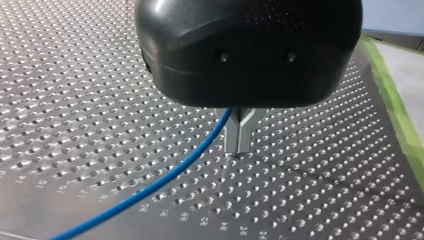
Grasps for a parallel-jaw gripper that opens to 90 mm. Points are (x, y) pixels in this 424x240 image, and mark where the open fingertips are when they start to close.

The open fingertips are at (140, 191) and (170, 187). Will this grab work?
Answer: No

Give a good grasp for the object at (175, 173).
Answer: [[146, 179], [165, 199]]

